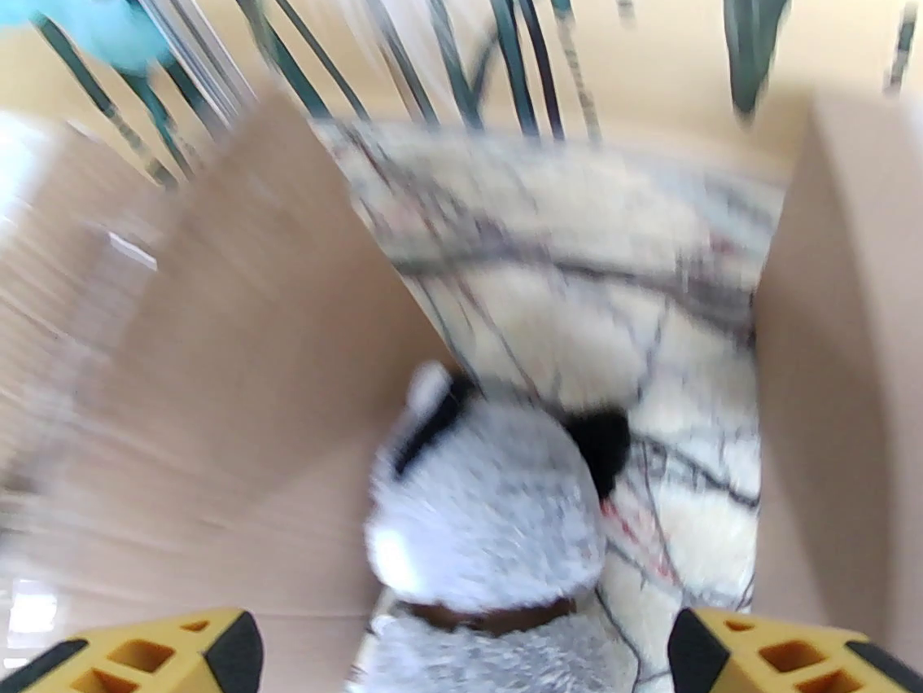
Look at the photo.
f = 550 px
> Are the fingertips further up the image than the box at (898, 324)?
No.
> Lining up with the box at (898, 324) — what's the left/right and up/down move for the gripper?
12.7 cm right and 3.0 cm up.
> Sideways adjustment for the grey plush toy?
My estimate is 0.3 cm right.
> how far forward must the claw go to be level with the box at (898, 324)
Looks like 5.3 cm.
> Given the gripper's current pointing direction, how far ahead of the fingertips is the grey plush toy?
Looks like 7.9 cm.
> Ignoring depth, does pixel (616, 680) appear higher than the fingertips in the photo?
No.
